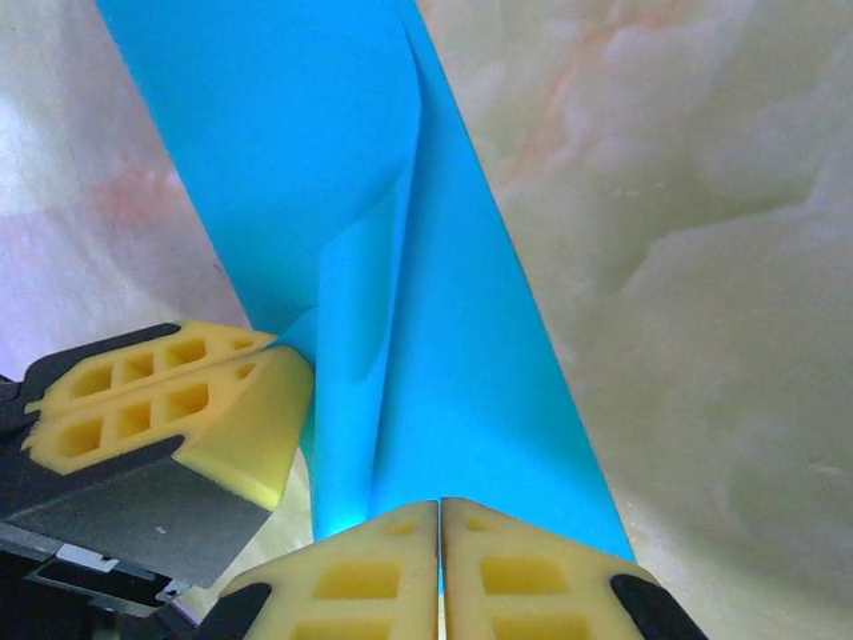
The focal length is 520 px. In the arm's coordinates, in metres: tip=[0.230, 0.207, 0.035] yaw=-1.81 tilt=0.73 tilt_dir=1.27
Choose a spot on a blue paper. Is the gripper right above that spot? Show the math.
Blue paper: at (307, 116)
Going straight down, the gripper lands at: (510, 463)
Offset right in the picture ≈ -0.055 m
Offset up in the picture ≈ 0.068 m
Picture right, in the arm's axes = (cos(yaw), sin(yaw)) = (cos(-1.81), sin(-1.81)) = (-0.237, -0.972)
Picture up, in the arm's axes = (-sin(yaw), cos(yaw)) = (0.972, -0.237)
Move = offset right * picture right + offset up * picture up = -0.055 * (-0.237, -0.972) + 0.068 * (0.972, -0.237) = (0.079, 0.037) m
Goal = tip + move = (0.230, 0.207) + (0.079, 0.037) = (0.309, 0.244) m
Distance to move = sqrt(0.079^2 + 0.037^2) = 0.087 m
Lined up (within 0.02 m)? 0.087 >= 0.02, so no
